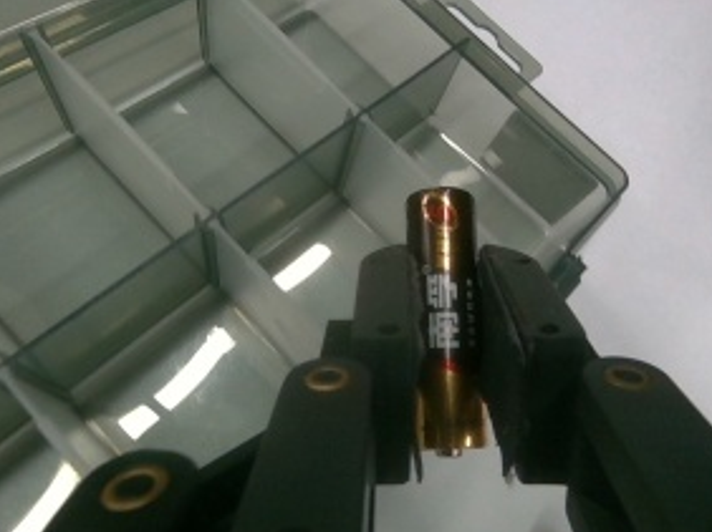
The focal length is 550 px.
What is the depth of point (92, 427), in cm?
13.4
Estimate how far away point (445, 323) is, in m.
0.093
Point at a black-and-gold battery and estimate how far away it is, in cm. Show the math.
Location: (440, 228)
Endpoints: (438, 187), (453, 454)
Size in pixels = √((453 - 438)² + (454 - 187)²) = 267 px
Actual size ≈ 4.4 cm
Distance from the camera = focal length × actual size / size in pixels = 550 × 4.4 / 267 = 9.1 cm
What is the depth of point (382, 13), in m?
0.181
